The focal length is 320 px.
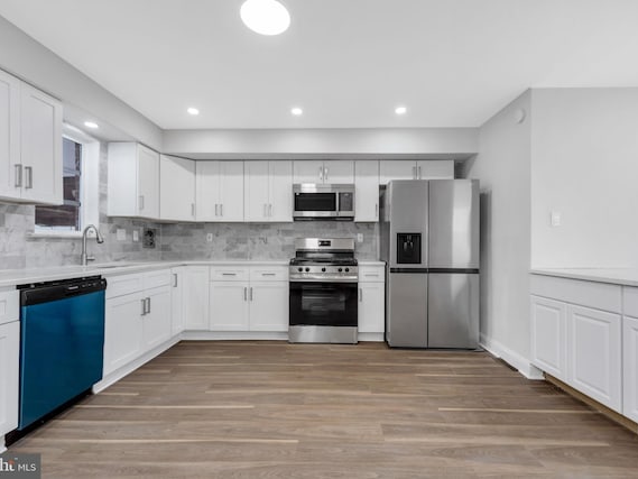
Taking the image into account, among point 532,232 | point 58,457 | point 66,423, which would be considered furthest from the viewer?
point 532,232

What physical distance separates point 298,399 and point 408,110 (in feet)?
9.22

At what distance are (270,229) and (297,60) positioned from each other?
2386mm

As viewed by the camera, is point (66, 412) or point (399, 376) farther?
point (399, 376)

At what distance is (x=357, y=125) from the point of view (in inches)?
141

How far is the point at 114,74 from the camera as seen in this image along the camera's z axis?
2.54 m

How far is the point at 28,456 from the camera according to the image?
172cm

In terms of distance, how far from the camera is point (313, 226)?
4302 millimetres

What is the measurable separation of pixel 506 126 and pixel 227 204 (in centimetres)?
321

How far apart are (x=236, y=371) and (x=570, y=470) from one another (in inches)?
93.9

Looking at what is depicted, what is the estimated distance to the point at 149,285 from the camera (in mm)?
3080

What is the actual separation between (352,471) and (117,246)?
328 cm

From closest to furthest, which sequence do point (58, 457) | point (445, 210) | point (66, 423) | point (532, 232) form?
point (58, 457) → point (66, 423) → point (532, 232) → point (445, 210)

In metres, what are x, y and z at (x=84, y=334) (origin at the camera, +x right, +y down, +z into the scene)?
(-1.63, 0.66, 2.23)

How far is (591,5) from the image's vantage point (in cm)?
176

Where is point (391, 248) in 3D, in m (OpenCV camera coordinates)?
(0.81, 0.10, 3.52)

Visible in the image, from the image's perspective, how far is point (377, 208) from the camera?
3.97m

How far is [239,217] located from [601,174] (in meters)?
3.66

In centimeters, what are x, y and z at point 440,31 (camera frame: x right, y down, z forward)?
(76, -130, 200)

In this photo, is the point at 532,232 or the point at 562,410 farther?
the point at 532,232

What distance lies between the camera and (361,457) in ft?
5.65

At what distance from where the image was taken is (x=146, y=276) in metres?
3.03

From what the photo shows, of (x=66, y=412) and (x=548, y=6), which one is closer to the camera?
(x=548, y=6)
